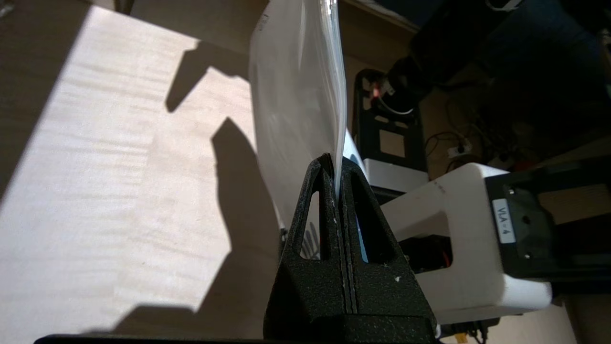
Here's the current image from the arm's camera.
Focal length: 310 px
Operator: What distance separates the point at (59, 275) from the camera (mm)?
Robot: About 205 mm.
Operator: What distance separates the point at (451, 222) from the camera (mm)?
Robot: About 325 mm.
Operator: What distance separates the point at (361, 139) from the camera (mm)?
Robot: About 570 mm.
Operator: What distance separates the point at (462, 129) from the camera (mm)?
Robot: About 1737 mm.
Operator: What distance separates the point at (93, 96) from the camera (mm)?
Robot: About 262 mm.
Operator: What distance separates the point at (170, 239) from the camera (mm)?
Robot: About 244 mm.
